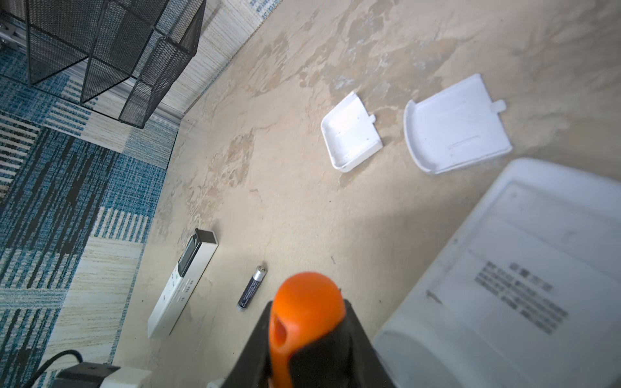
the point at (113,131) distance to camera: 59.1 cm
depth margin the point at (106,361) over the point at (511,88): 39.1 cm
larger camera distance the point at (275,84) or the point at (83,283): the point at (83,283)
farther object (the point at (233,253) | the point at (371,262)): the point at (233,253)
